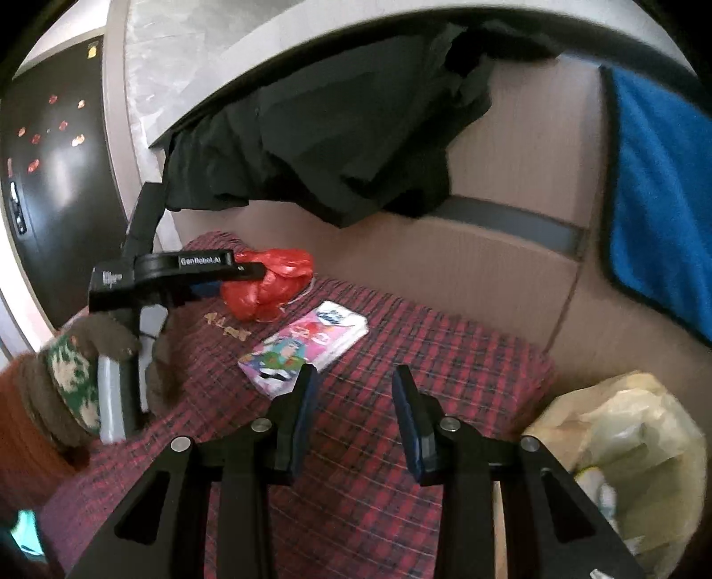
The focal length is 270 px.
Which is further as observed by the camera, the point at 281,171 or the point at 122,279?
the point at 281,171

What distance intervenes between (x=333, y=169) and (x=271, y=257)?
116 mm

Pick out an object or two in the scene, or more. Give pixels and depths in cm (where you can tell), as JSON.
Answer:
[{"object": "pink printed packet", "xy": [307, 352], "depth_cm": 22.1}, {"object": "pale yellowish plastic bag", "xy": [623, 446]}, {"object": "blue towel", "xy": [659, 201]}]

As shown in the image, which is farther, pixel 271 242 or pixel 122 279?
pixel 271 242

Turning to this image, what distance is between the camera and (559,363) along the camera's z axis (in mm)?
209

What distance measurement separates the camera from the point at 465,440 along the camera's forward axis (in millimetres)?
67

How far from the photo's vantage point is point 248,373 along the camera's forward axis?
0.21 m

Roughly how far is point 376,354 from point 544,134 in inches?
9.03

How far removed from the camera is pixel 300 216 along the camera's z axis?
338mm

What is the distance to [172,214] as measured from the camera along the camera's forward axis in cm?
67.6

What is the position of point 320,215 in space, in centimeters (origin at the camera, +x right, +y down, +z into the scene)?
(-3.4, -8.8, 26.7)

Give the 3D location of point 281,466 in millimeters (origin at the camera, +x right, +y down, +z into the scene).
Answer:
(-20, 46, 65)

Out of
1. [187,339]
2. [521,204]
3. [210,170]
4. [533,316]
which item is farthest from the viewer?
[210,170]

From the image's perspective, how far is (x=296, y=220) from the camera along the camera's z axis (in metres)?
0.35

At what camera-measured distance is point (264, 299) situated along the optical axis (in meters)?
0.27

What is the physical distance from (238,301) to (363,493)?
0.21 metres

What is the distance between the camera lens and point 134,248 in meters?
0.16

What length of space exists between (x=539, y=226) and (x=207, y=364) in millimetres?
328
